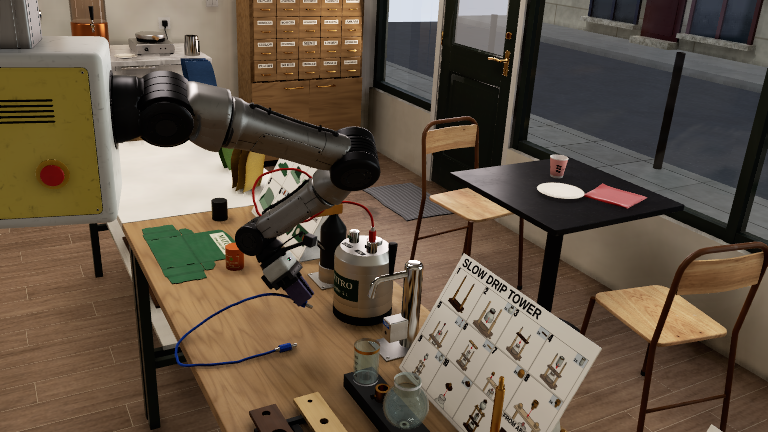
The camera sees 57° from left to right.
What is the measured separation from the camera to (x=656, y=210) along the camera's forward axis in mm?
2807

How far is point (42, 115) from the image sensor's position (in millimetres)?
1038

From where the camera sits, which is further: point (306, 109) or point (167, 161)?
point (306, 109)

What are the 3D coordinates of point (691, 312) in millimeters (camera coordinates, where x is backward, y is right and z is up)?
(-2630, 1153, -362)

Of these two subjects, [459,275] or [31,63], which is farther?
[459,275]

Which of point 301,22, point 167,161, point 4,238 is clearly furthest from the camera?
point 301,22

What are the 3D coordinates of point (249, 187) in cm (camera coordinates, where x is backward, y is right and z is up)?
(-259.7, -49.8, 10.5)

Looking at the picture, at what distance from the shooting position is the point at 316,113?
210.51 inches

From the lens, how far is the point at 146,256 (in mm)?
2060

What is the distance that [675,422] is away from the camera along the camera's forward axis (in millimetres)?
2743

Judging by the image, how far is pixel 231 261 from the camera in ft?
6.535

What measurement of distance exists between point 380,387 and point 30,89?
0.851m

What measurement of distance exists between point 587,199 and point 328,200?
5.660ft

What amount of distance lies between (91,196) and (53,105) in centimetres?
15.1

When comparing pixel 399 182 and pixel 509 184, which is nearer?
pixel 509 184

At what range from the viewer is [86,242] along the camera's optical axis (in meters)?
3.967

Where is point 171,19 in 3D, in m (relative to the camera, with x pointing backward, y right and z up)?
(-4.901, -1.484, 1.373)

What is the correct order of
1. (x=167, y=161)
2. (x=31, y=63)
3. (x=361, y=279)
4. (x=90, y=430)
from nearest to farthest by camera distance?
(x=31, y=63), (x=361, y=279), (x=90, y=430), (x=167, y=161)

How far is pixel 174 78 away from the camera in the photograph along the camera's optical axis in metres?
1.196

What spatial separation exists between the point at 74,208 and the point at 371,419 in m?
0.702

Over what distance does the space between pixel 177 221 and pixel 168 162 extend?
63.1 centimetres

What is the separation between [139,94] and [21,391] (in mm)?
2052

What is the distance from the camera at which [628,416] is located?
276.3cm
